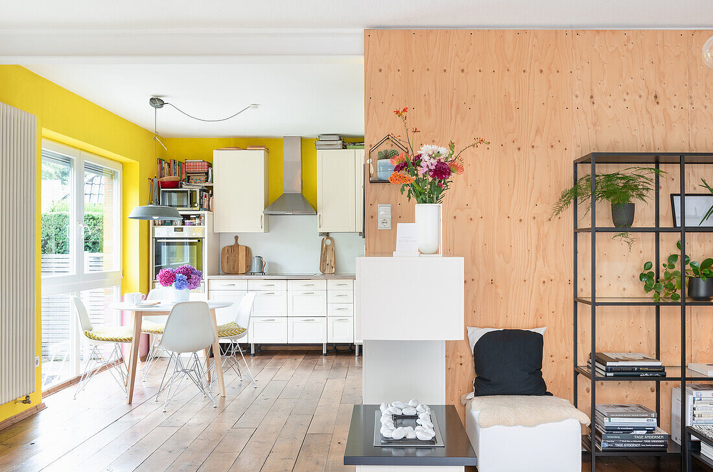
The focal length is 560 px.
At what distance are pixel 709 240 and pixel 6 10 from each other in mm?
4285

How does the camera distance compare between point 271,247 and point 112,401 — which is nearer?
point 112,401

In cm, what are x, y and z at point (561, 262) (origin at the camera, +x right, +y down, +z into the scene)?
(121, 16, 332)

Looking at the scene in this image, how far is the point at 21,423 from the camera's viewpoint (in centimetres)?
402

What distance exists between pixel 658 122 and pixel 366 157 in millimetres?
1743

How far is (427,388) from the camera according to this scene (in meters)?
3.01

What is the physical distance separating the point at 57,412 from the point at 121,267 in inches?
89.2

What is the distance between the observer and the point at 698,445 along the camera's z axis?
3.02 m

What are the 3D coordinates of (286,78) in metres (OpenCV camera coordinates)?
(-0.57, -1.27, 4.55)

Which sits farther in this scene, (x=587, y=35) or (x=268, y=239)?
(x=268, y=239)

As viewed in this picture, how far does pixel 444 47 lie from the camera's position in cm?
336

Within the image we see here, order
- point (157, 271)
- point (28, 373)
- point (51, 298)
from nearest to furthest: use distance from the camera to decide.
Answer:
point (28, 373) → point (51, 298) → point (157, 271)

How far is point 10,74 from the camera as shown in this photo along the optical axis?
4020 millimetres

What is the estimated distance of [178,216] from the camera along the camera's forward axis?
5.13 metres

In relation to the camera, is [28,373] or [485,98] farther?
[28,373]

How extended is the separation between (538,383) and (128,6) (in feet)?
10.0

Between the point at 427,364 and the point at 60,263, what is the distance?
3702 mm

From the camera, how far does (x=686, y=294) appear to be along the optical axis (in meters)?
3.34

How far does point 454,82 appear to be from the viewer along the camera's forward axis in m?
3.35

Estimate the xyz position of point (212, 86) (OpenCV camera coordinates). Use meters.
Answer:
(-1.21, -1.26, 4.74)

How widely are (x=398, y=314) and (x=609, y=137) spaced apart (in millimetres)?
1815

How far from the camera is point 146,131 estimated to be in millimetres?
6531

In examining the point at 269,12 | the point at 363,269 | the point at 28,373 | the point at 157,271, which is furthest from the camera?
the point at 157,271
